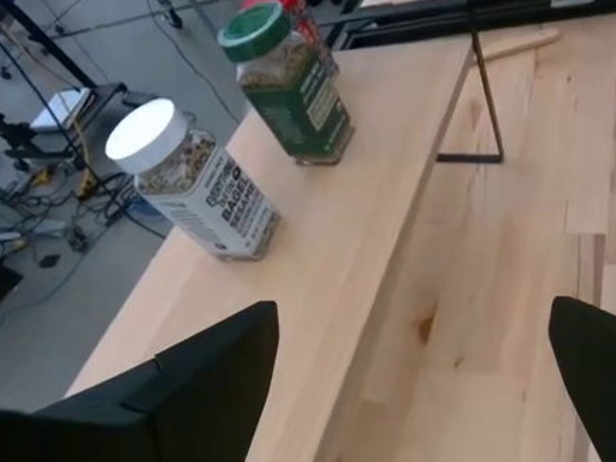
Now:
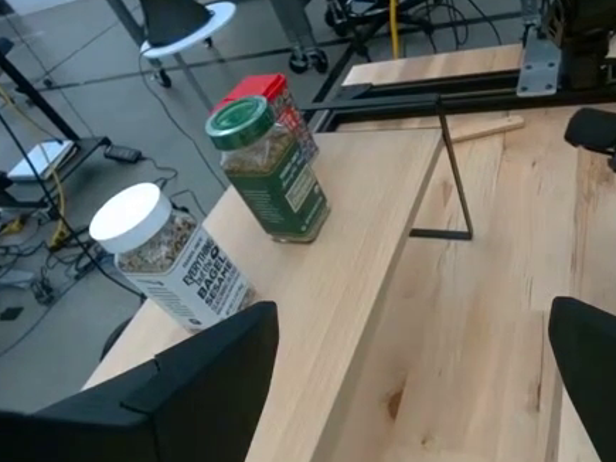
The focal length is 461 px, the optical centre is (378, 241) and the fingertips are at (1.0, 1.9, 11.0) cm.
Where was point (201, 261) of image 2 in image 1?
[223, 182]
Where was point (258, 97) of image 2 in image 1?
[273, 1]
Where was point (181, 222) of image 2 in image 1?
[199, 141]
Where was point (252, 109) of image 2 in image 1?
[267, 15]
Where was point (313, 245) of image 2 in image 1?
[338, 167]
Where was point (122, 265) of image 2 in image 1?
[142, 187]
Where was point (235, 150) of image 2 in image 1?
[251, 61]
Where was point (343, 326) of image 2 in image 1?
[368, 256]
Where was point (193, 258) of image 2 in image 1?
[214, 179]
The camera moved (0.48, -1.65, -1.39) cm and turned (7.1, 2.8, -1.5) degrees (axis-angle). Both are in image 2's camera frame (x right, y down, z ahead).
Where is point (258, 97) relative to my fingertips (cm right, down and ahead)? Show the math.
Same point in image 1: (273, 1)
Lens distortion: small
Corrected for the turn = (273, 1) rotated by (-7.1, -2.8, 1.5) degrees = (261, 64)
Shift in y = 64 - 97 = -33 px
Pixels from centre = 64 - 241 = -177 px
Depth = (focal length * move down - pixels from centre * move ahead) / shift = (461 * (-1.65) - (-177) * (-1.39)) / (-33) = (-760.65 - 246.03) / (-33) = -1006.68 / (-33) = 30.5 cm
Right of the camera = (x - centre x) * depth / focal length = (258 - 378) * 30.5 / 461 = -7.9 cm
Down from the camera = (y - centre y) * depth / focal length = (97 - 241) * 30.5 / 461 = -9.5 cm
From the fingertips = (right, down, depth) - fingertips = (-7.9, -9.5, 30.5) - (1.0, 1.9, 11.0) = (-8.9, -11.4, 19.5) cm
Between the fingers? no
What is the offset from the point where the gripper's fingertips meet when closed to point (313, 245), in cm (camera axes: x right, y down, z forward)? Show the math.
Same point in image 1: (338, 167)
Lens distortion: small
Corrected for the turn = (338, 167) rotated by (-7.1, -2.8, 1.5) degrees = (317, 223)
Shift in y = 223 - 245 = -22 px
Pixels from centre = 223 - 241 = -18 px
Depth = (focal length * move down - pixels from centre * move ahead) / shift = (461 * (-1.65) - (-18) * (-1.39)) / (-22) = (-760.65 - 25.02) / (-22) = -785.67 / (-22) = 35.7 cm
Right of the camera = (x - centre x) * depth / focal length = (313 - 378) * 35.7 / 461 = -5.0 cm
Down from the camera = (y - centre y) * depth / focal length = (245 - 241) * 35.7 / 461 = 0.3 cm
From the fingertips = (right, down, depth) - fingertips = (-5.0, 0.3, 35.7) - (1.0, 1.9, 11.0) = (-6.0, -1.6, 24.7) cm
Between the fingers? no
